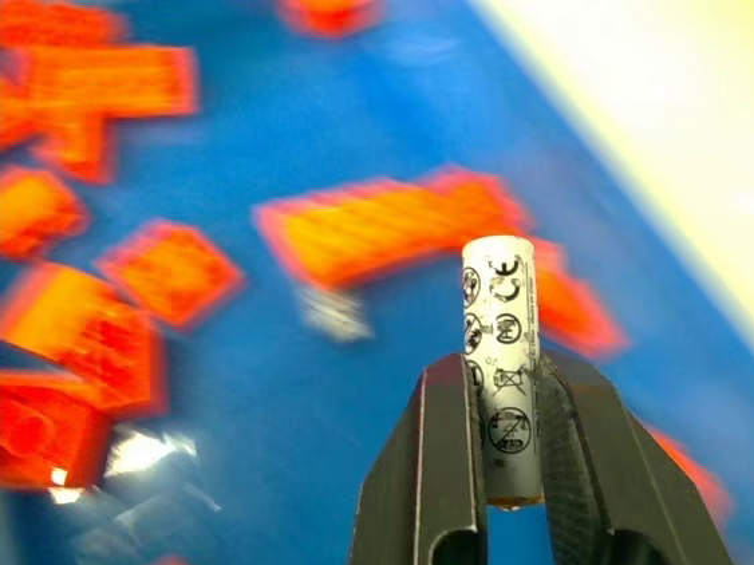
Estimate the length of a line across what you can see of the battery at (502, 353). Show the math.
True span ~ 4.9 cm
Endpoints: (498, 236), (508, 506)
Span in pixels = sqrt((508 - 498)**2 + (506 - 236)**2) = 270 px
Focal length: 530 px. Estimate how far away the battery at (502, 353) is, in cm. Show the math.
Distance = focal length * true span / span in pixels = 530 * 4.9 / 270 = 9.6 cm
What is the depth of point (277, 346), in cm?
18.1
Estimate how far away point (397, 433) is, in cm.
7.3
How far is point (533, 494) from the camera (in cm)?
8.8
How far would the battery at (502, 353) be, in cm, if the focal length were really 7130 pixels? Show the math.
Distance = focal length * true span / span in pixels = 7130 * 4.9 / 270 = 129.4 cm
